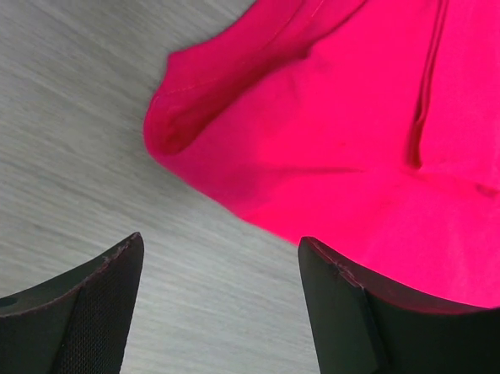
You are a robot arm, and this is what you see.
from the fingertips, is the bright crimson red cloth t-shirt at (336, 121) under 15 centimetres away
yes
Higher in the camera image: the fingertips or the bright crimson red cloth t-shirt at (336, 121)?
the bright crimson red cloth t-shirt at (336, 121)
